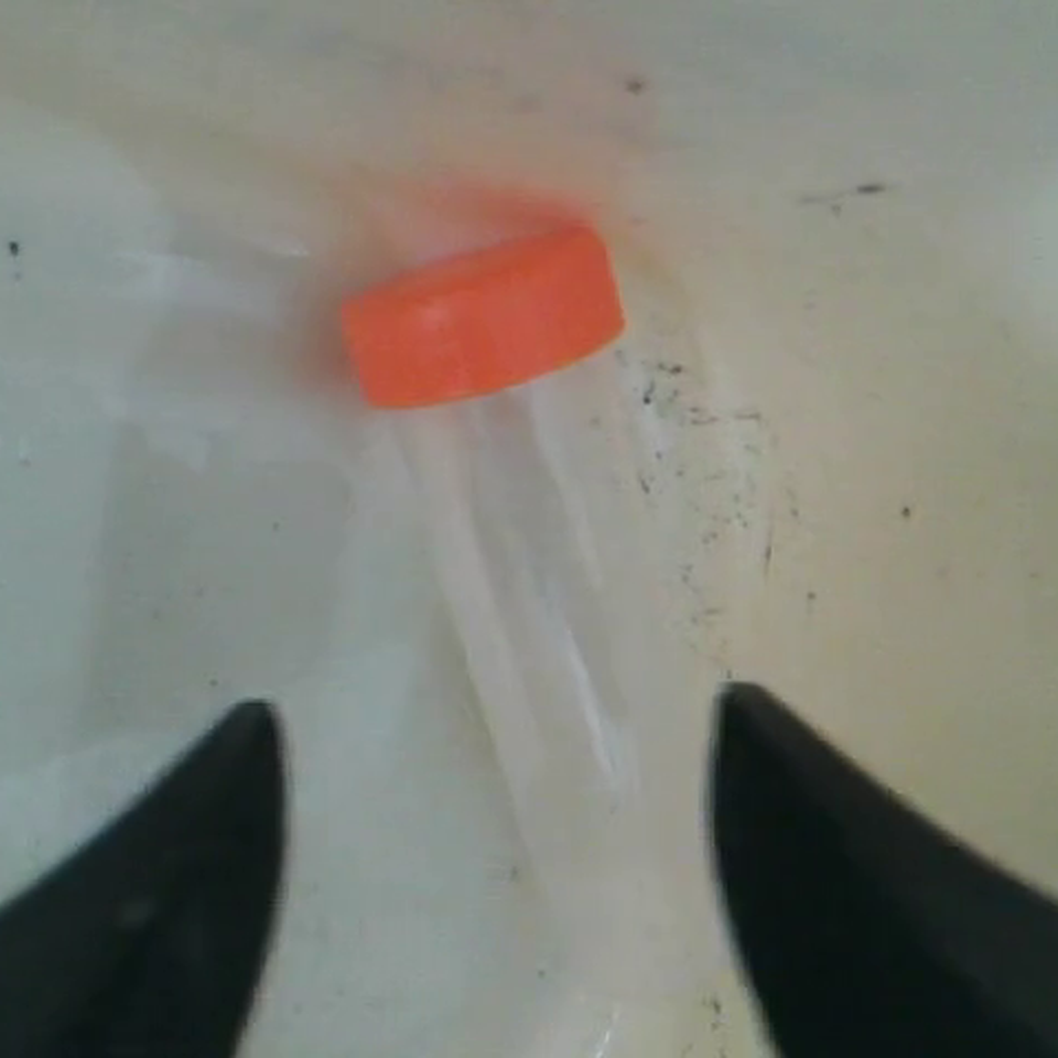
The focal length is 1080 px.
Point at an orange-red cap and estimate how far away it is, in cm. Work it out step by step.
Pixel: (472, 325)
Endpoints: (353, 357), (617, 285)
Size in pixels = sqrt((617 - 353)^2 + (357 - 285)^2) = 274 px
Physical size ≈ 3.4 cm
Depth = focal length * physical size / size in pixels = 1080 * 3.4 / 274 = 13.4 cm
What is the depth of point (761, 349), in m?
0.148
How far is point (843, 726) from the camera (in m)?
0.151
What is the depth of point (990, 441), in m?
0.125
